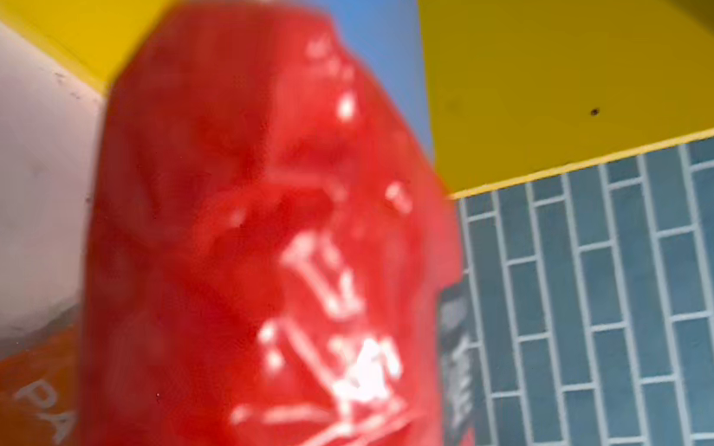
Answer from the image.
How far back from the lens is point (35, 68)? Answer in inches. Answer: Roughly 11.8in.
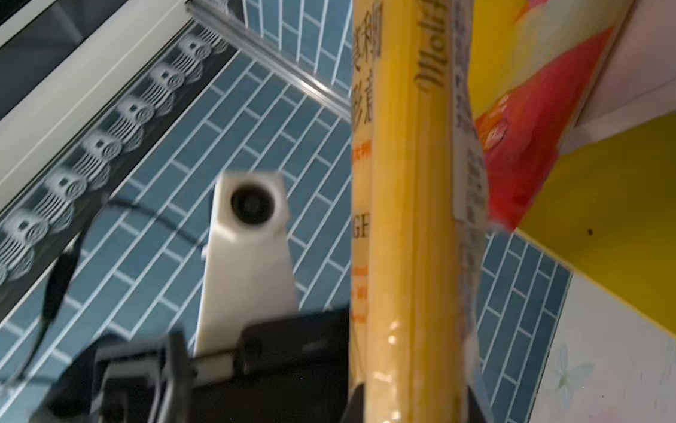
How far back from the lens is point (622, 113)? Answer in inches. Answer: Roughly 5.9in.
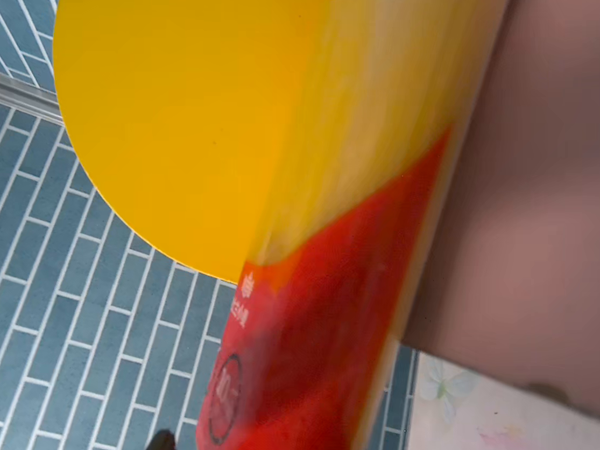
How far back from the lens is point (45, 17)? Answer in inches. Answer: Roughly 15.3in.
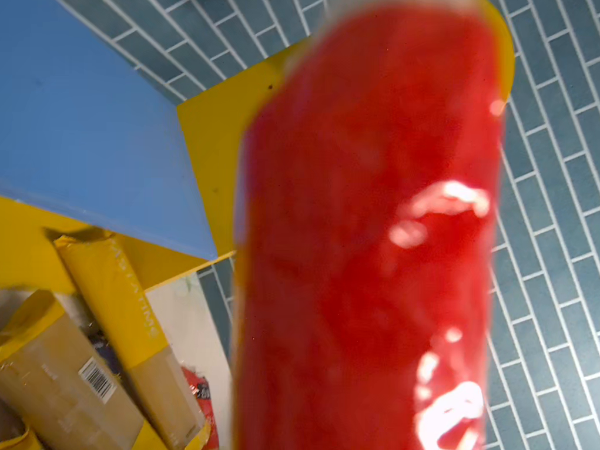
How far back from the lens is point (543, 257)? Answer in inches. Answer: Roughly 25.8in.
